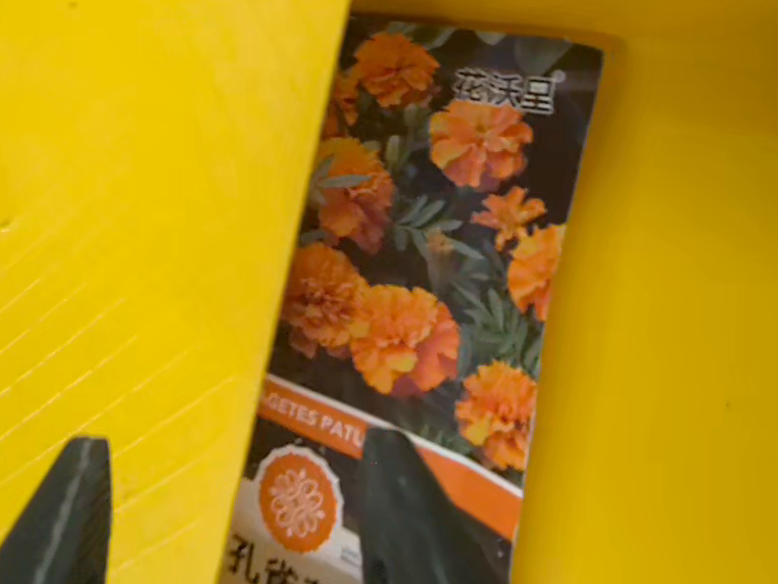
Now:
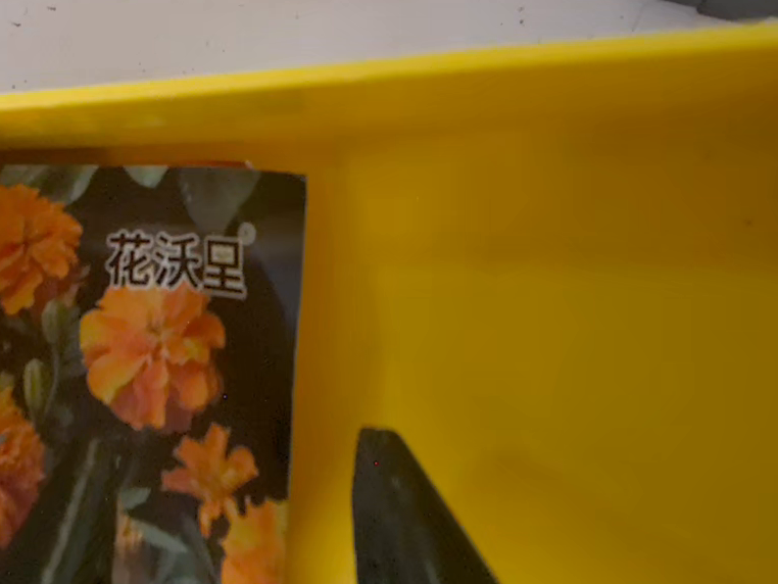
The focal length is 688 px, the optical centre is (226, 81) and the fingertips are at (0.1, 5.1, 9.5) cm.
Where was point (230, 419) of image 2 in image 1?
[527, 185]
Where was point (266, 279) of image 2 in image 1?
[569, 104]
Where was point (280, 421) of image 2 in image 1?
[564, 192]
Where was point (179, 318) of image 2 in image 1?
[500, 123]
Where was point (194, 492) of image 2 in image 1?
[494, 225]
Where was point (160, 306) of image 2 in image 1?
[488, 115]
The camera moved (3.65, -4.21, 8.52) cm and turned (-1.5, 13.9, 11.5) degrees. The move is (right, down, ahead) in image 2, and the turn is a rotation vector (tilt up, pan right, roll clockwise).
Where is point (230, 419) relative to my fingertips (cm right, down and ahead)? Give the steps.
In image 1: (527, 185)
Lens distortion: small
Without the rotation = (527, 185) rotated by (1.5, -13.9, -11.5) degrees = (356, 118)
Parallax in y = 118 - 419 = -301 px
Pixels from centre = 118 - 81 = 37 px
Depth = (focal length * move down - pixels from centre * move ahead) / parallax = (688 * (-4.21) - 37 * 8.52) / (-301) = (-2896.48 - 315.24) / (-301) = -3211.72 / (-301) = 10.7 cm
Right of the camera ≈ 0.1 cm
Down from the camera ≈ 4.9 cm
From the fingertips = (right, down, depth) - fingertips = (0.1, 4.9, 10.7) - (0.1, 5.1, 9.5) = (0.0, -0.2, 1.2) cm
Would closing now pinch that exact spot? maybe
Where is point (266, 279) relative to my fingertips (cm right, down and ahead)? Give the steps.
In image 1: (569, 104)
Lens distortion: small
Without the rotation = (569, 104) rotated by (1.5, -13.9, -11.5) degrees = (377, 38)
Parallax in y = 38 - 279 = -241 px
Pixels from centre = 38 - 81 = -43 px
Depth = (focal length * move down - pixels from centre * move ahead) / parallax = (688 * (-4.21) - (-43) * 8.52) / (-241) = (-2896.48 - (-366.36)) / (-241) = -2530.12 / (-241) = 10.5 cm
Right of the camera ≈ 0.6 cm
Down from the camera ≈ 2.8 cm
From the fingertips = (right, down, depth) - fingertips = (0.6, 2.8, 10.5) - (0.1, 5.1, 9.5) = (0.5, -2.3, 1.0) cm
Would closing now pinch that exact spot? no
